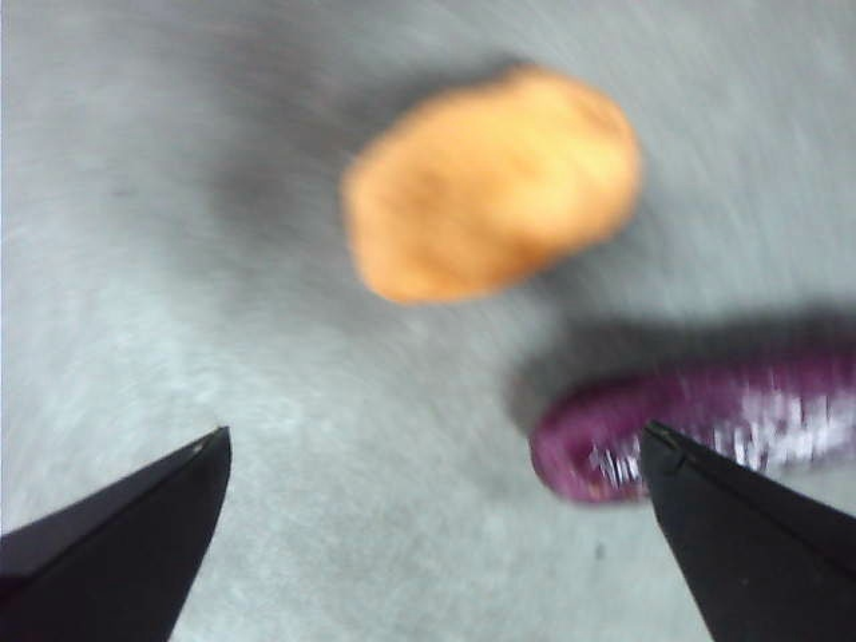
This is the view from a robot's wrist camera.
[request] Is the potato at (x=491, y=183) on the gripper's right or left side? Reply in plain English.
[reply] Relative to the end effector, the potato at (x=491, y=183) falls on the right.
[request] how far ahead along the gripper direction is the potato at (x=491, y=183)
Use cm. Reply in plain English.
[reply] For the fingertips to be even with the potato at (x=491, y=183), the arm must advance 6 cm.
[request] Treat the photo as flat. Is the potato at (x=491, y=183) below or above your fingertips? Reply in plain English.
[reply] The potato at (x=491, y=183) appears above the fingertips in the photo.
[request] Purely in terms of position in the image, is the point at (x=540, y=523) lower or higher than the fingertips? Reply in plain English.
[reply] In the image, the point at (x=540, y=523) appears lower than the fingertips.
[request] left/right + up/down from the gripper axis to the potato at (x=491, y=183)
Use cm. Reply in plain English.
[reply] Aligning the claw with the potato at (x=491, y=183) in gripper coordinates takes 2 cm to the right and 5 cm up.
